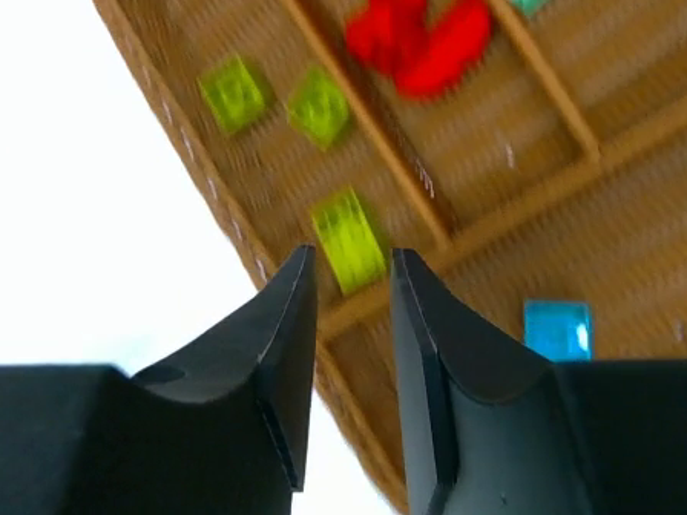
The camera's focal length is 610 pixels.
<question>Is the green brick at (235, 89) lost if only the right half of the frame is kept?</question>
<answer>yes</answer>
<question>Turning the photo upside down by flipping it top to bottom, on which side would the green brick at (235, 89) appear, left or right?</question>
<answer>left</answer>
